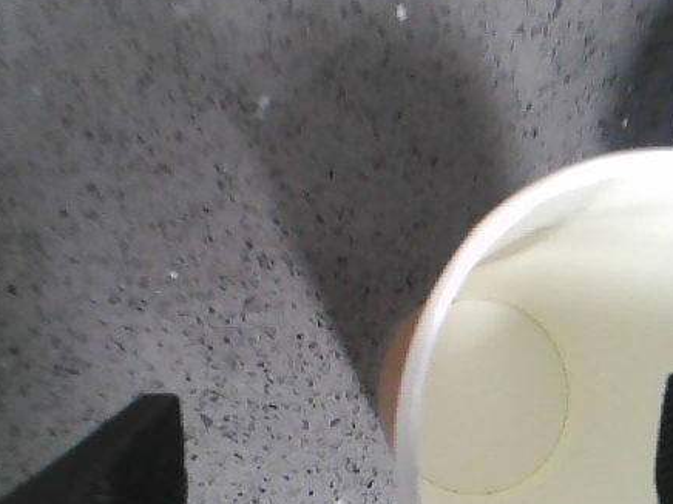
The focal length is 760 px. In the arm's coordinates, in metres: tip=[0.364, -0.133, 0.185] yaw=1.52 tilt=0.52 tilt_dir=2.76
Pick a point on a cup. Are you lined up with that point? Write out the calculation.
Cup: at (636, 267)
Spot straight below the gripper: (419, 431)
Gap right in the picture ≈ 0.057 m
Gap up in the picture ≈ 0.030 m
Picture right, in the arm's axes = (cos(yaw), sin(yaw)) = (cos(1.52), sin(1.52)) = (0.051, 0.999)
Picture up, in the arm's axes = (-sin(yaw), cos(yaw)) = (-0.999, 0.051)
Move = gap right * picture right + gap up * picture up = 0.057 * (0.051, 0.999) + 0.030 * (-0.999, 0.051) = (-0.027, 0.058) m
Target = tip + move = (0.364, -0.133) + (-0.027, 0.058) = (0.337, -0.075) m
Length of the move = sqrt((-0.027)^2 + 0.058^2) = 0.064 m
Lined up (within 0.02 m)? 0.064 >= 0.02, so no
